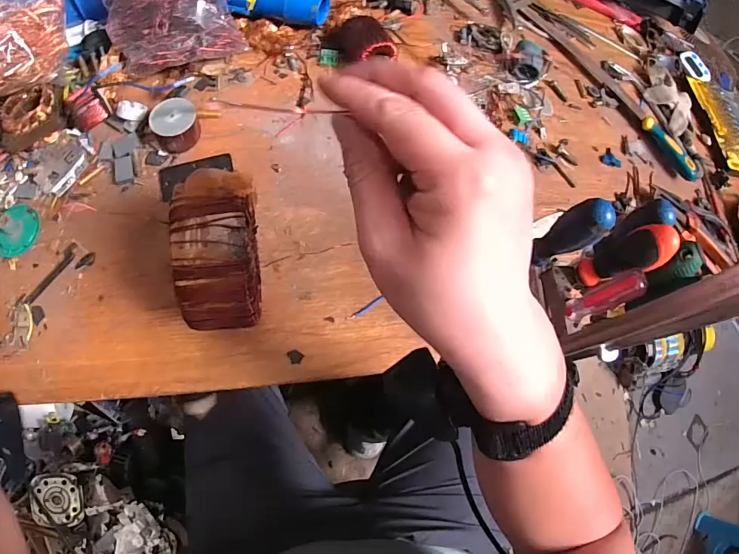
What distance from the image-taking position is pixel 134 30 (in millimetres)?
453

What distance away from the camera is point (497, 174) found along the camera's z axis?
0.533 feet

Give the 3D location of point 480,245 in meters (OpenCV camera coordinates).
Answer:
(0.040, -0.012, 0.165)

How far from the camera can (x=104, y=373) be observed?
401mm

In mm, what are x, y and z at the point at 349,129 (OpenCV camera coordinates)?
(-6, -62, 188)

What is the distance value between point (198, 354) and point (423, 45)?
1.616 ft

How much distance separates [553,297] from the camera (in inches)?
15.45

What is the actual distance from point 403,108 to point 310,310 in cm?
30.5

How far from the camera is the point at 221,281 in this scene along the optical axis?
0.33 meters

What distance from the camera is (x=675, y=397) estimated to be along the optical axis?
4.459 ft

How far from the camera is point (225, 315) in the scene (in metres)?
0.35

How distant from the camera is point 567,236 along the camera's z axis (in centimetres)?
34.7

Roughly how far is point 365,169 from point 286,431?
1.737ft

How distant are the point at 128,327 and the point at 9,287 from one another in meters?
0.17

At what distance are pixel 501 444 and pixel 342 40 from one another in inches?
18.79

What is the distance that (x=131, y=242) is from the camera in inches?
17.52

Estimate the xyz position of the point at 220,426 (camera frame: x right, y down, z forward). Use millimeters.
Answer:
(-206, 211, 604)
